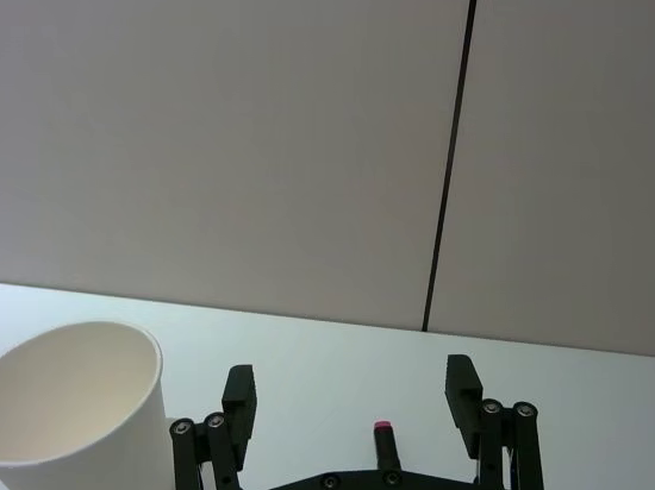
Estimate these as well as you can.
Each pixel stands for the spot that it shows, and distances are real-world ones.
The distance separating the spot at pixel <30, 133> and the spot at pixel <297, 249> is roughly 236 millimeters.
The distance separating the spot at pixel <436, 134> and the spot at pixel <517, 316> is roughly 182 millimeters.
The distance separating the spot at pixel <105, 460> and the spot at pixel <357, 309> is roughly 249 millimeters.
Between the spot at pixel <517, 316> and the spot at pixel <105, 460>, the greater distance from the camera belongs to the spot at pixel <517, 316>.
When the spot at pixel <151, 145> and the spot at pixel <357, 309> are compared by distance to the camera, the closer is the spot at pixel <151, 145>.
The distance between the lens and the spot at pixel <297, 249> is 402 millimeters.
In camera coordinates, the spot at pixel <436, 134> has a depth of 326 millimeters.
